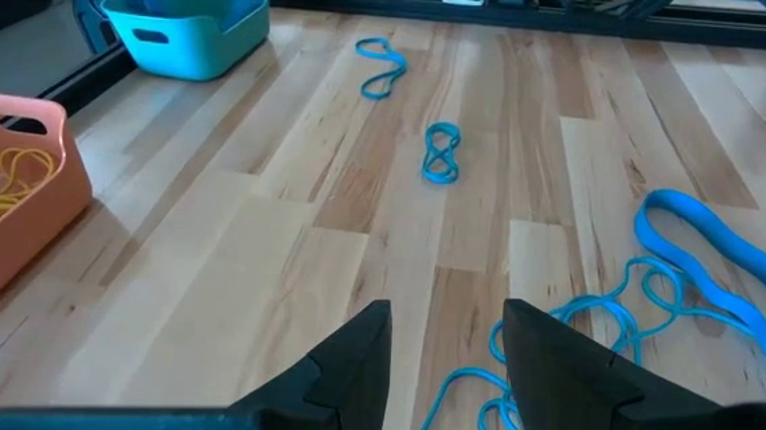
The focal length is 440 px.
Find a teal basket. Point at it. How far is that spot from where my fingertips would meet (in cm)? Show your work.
Where the fingertips would meet: at (453, 322), depth ≈ 11.0 cm
Teal basket: at (187, 38), depth ≈ 36.6 cm
Forward = object depth - fingertip depth = 36.6 - 11.0 = 25.6 cm
Right of the fingertips ≈ -20.1 cm
Down from the fingertips ≈ -19.5 cm
Total distance = √(forward² + right² + down²) = √(25.6² + (-20.1)² + (-19.5)²) = 37.9 cm
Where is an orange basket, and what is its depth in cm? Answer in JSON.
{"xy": [14, 239], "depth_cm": 23.1}
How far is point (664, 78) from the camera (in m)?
0.441
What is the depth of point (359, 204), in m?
0.294
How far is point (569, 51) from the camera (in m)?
0.477
